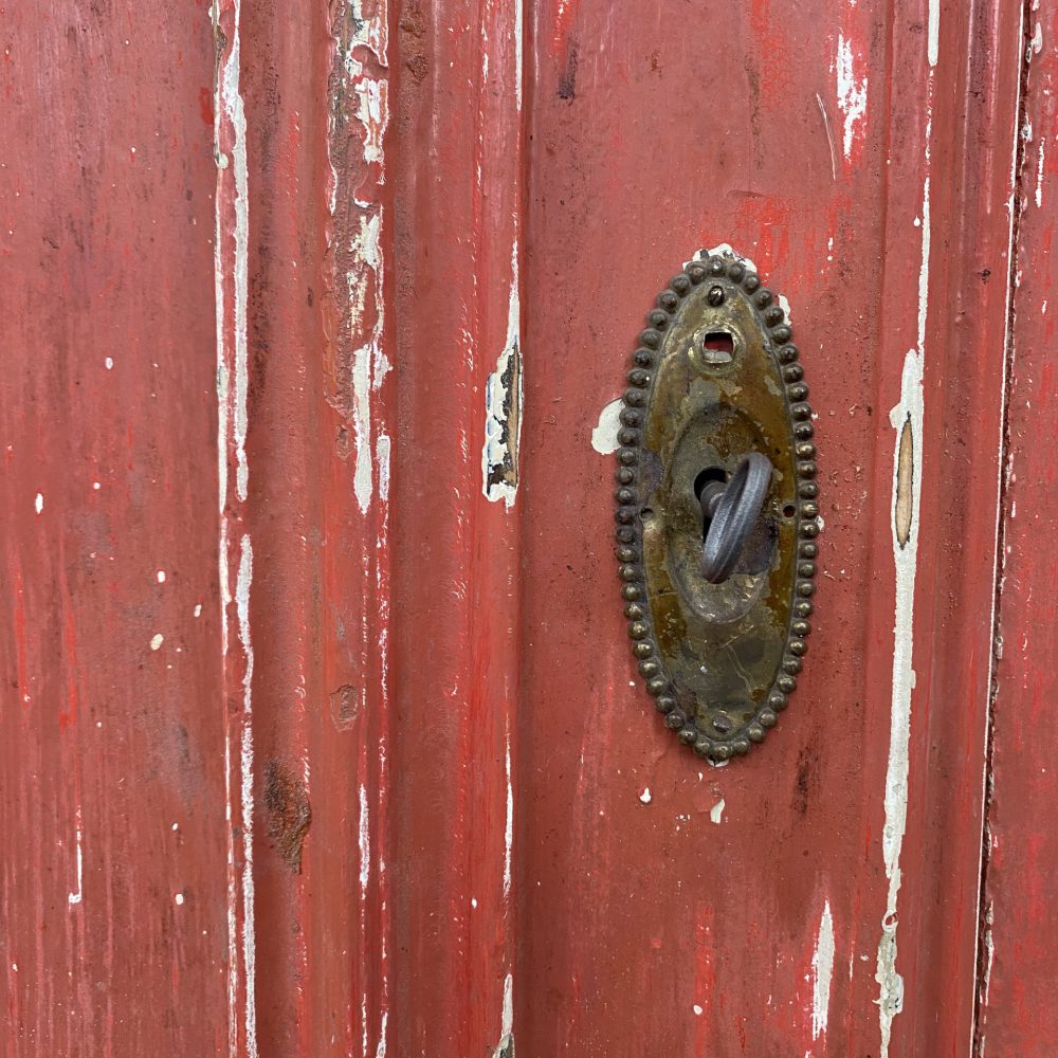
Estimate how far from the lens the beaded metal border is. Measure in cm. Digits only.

34.4

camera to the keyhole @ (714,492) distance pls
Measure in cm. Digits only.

33.5

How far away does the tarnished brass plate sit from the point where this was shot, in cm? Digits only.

34.1

